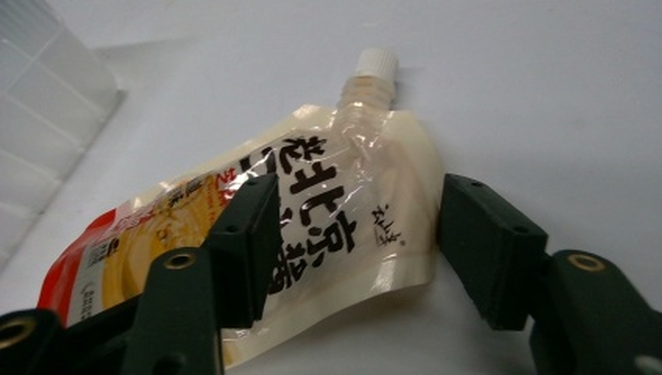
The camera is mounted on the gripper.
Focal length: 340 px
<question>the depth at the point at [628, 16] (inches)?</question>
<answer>5.0</answer>
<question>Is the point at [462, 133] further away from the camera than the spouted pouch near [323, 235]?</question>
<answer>Yes.</answer>
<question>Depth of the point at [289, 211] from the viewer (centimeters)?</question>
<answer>10.1</answer>
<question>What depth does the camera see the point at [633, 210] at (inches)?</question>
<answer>3.8</answer>
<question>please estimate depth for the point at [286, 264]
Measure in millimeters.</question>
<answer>94</answer>
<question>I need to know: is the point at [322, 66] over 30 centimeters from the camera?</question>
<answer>No.</answer>
